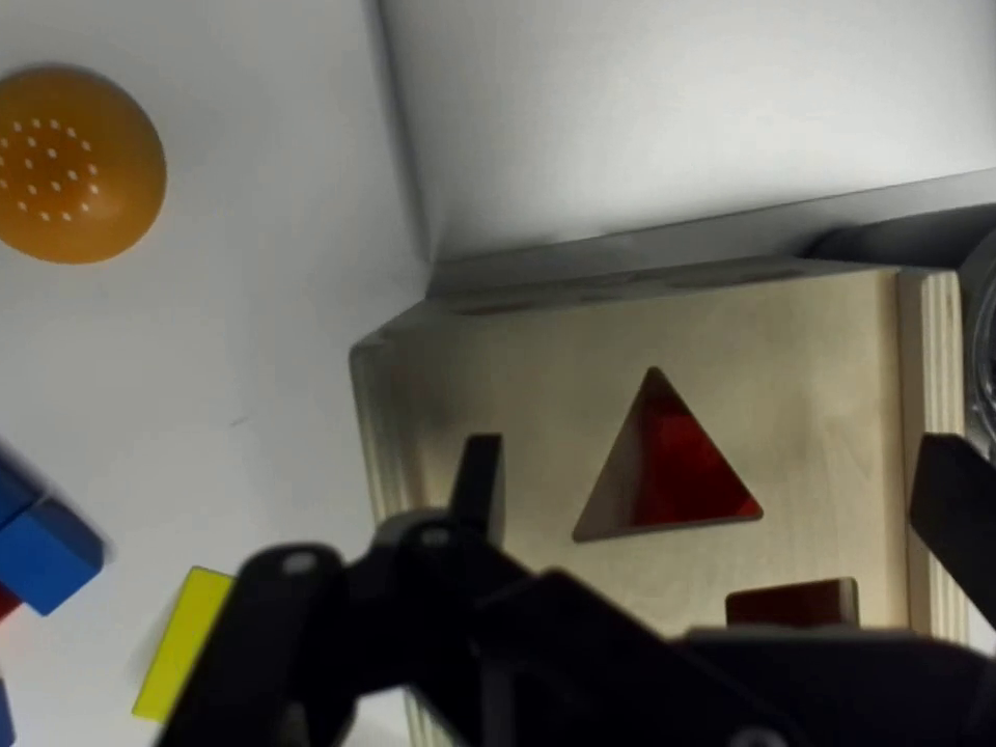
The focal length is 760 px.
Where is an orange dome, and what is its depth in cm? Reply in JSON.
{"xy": [61, 157], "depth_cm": 26.3}
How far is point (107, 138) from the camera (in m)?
0.266
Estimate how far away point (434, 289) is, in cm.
29.9
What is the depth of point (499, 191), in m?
0.288
